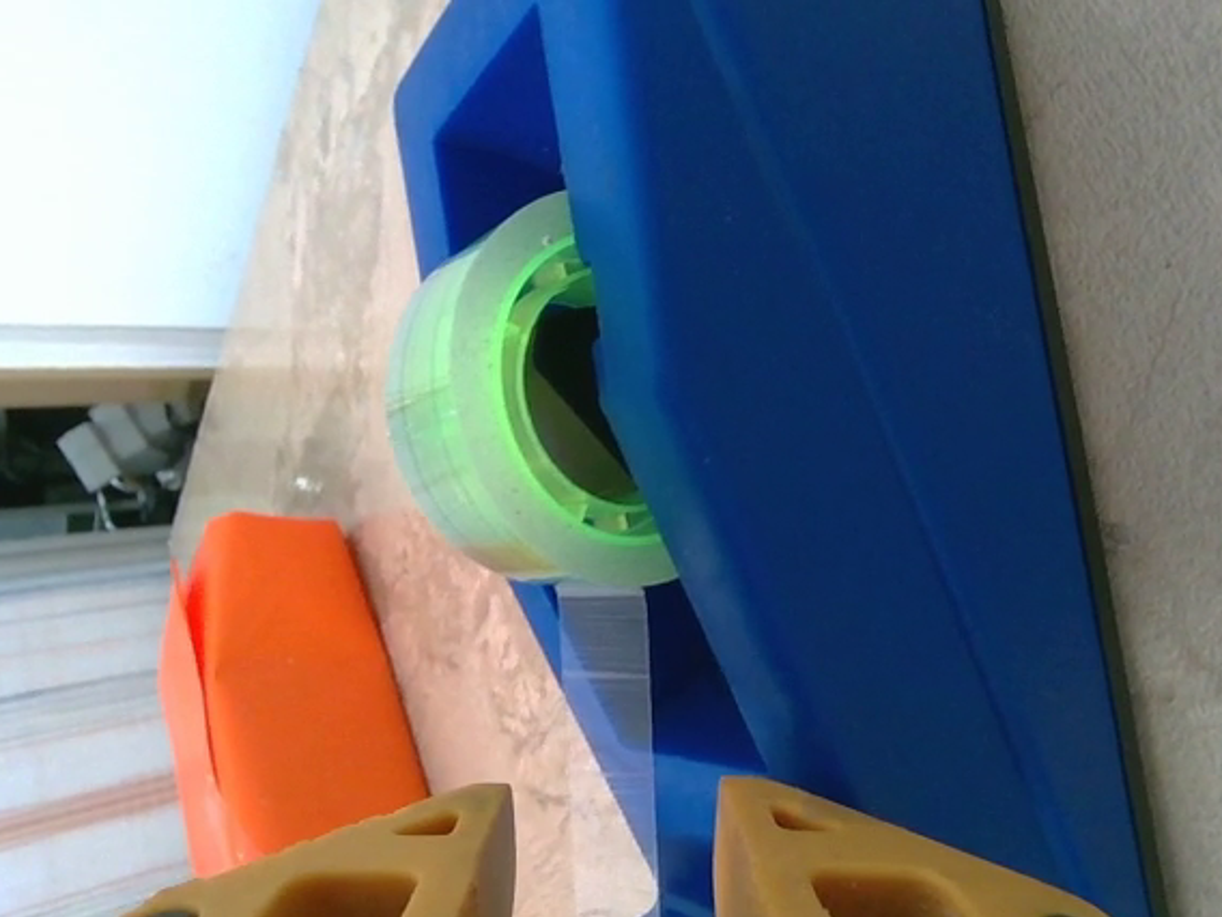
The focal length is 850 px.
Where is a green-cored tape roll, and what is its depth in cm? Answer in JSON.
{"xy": [521, 399], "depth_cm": 8.7}
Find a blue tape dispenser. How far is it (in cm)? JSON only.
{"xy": [855, 431], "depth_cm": 8.9}
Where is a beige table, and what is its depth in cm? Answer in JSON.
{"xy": [1220, 323], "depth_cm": 9.9}
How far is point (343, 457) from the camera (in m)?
0.374
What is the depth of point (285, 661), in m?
0.318
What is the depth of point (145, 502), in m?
3.189
